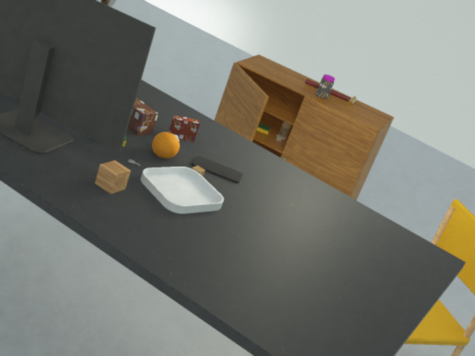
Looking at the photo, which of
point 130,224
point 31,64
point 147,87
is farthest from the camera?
point 147,87

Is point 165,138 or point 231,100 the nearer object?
point 165,138

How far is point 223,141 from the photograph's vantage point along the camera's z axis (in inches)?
100.53

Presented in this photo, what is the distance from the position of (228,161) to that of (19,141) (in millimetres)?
684

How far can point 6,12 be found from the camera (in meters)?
2.044

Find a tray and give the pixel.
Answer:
[182, 190]

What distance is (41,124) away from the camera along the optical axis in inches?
86.46

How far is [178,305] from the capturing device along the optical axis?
3.255m

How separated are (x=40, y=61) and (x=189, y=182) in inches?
21.49

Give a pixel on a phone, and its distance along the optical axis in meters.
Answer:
[217,169], 2.320 meters

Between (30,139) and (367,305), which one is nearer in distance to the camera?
(367,305)

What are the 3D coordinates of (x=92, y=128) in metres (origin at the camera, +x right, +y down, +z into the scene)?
(-0.402, -0.137, 2.048)

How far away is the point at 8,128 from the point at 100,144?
271mm

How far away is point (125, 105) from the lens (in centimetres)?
198.4

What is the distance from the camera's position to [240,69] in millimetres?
3728

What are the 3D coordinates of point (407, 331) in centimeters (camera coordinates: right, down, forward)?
(42.9, 38.7, 186.7)

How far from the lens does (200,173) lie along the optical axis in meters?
2.222

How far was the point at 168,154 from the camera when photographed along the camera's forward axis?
2.251 m

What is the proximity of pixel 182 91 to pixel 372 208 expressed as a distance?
173.1cm
